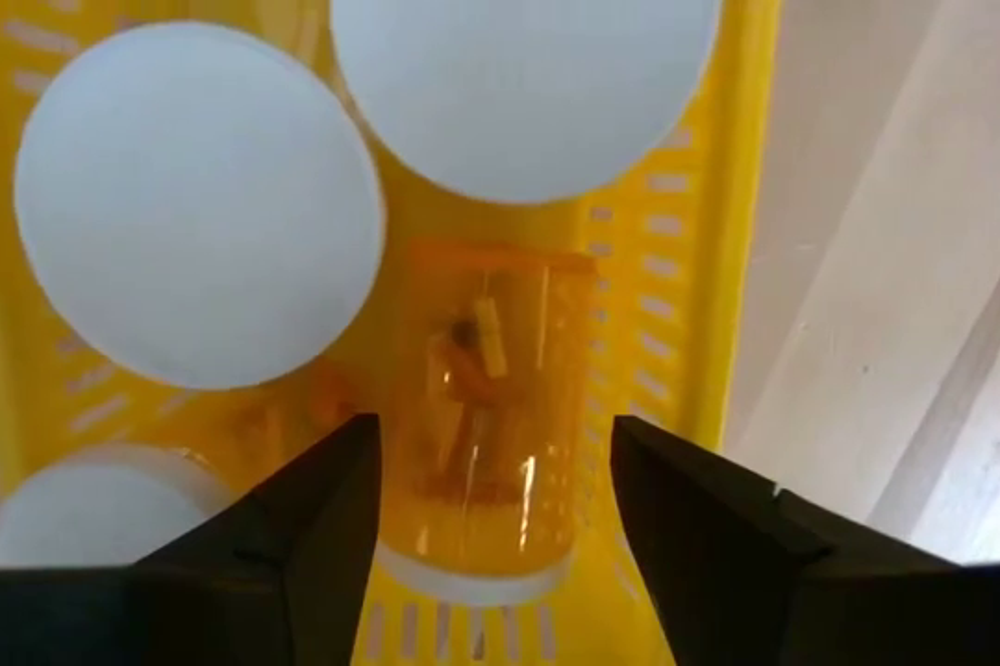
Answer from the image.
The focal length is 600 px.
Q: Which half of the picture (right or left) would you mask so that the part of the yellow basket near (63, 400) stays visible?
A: right
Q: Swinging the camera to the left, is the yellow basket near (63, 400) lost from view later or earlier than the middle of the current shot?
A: later
